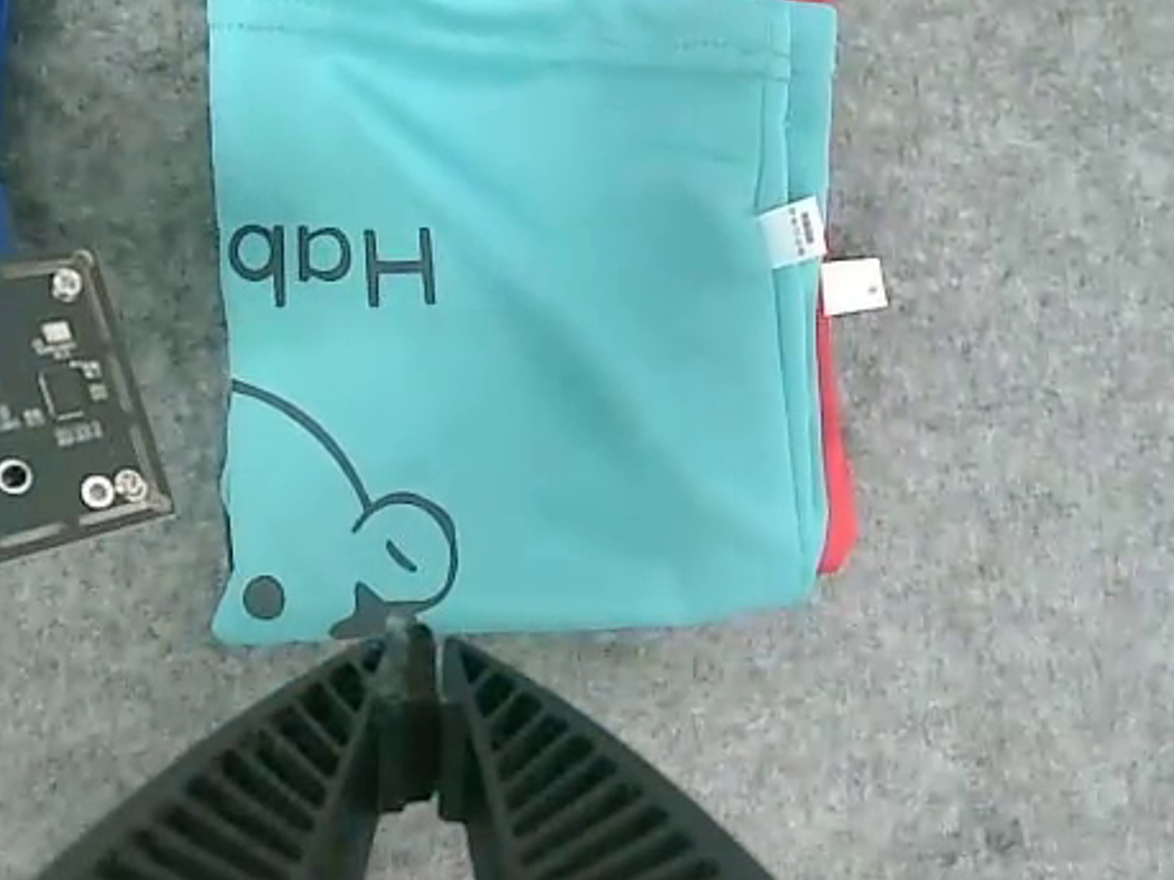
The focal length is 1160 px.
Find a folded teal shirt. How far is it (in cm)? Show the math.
Pixel: (512, 349)
Edge pixels: (221, 274), (876, 266)
Span in pixels = sqrt((876 - 221)^2 + (274 - 266)^2) = 655 px
Physical span: about 16.9 cm
Distance from the camera = focal length * physical span / span in pixels = 1160 * 16.9 / 655 = 29.9 cm
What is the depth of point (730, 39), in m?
0.279
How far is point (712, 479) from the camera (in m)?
0.273
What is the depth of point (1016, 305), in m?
0.349
